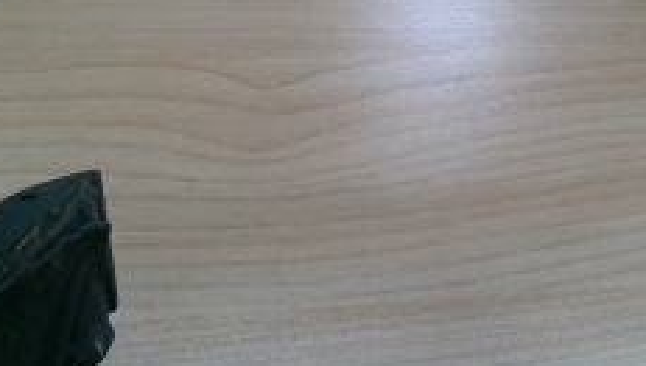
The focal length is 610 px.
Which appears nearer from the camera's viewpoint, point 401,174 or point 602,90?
point 401,174

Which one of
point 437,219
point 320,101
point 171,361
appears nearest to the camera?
point 171,361

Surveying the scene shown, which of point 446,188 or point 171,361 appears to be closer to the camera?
point 171,361

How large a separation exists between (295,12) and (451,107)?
2.53 inches

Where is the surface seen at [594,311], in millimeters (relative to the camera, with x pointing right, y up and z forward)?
(60, -29, 132)

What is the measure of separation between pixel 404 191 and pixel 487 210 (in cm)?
2.1

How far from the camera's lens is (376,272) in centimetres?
13.7

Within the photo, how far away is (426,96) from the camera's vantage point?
0.177 metres

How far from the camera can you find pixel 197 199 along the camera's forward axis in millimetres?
150

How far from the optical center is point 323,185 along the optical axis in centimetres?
15.4

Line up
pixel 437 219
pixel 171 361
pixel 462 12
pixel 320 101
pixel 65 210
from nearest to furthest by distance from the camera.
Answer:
pixel 65 210 → pixel 171 361 → pixel 437 219 → pixel 320 101 → pixel 462 12

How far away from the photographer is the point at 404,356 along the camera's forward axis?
12.5 cm

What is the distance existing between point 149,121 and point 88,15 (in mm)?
56

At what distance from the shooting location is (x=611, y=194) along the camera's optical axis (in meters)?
0.154

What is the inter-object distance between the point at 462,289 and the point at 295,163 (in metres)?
0.053

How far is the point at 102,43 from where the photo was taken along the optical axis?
18.8 centimetres

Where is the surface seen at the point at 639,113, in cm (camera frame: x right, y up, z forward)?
(9.4, 2.1, 17.5)

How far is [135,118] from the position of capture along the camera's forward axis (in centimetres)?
16.7

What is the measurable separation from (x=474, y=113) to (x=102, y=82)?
107mm

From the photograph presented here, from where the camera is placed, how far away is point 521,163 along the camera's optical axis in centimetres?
16.0

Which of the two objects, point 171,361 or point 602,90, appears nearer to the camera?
point 171,361

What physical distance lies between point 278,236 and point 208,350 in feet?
0.103

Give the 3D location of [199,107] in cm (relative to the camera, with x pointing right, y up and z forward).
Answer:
(-3.4, 2.1, 17.1)
